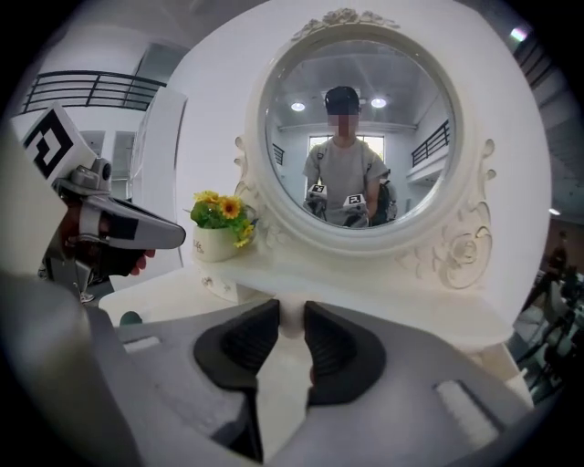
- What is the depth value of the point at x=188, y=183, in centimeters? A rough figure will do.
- I'd estimate 69 centimeters.
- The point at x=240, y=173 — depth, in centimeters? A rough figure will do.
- Roughly 35 centimeters from the viewpoint.
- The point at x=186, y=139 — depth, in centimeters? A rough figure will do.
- Estimated at 65 centimeters.
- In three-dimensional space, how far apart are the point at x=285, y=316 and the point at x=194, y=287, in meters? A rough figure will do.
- approx 0.36 meters
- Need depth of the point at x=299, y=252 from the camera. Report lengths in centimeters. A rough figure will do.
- Roughly 32 centimeters from the viewpoint.
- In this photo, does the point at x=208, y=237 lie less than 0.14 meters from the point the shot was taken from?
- no
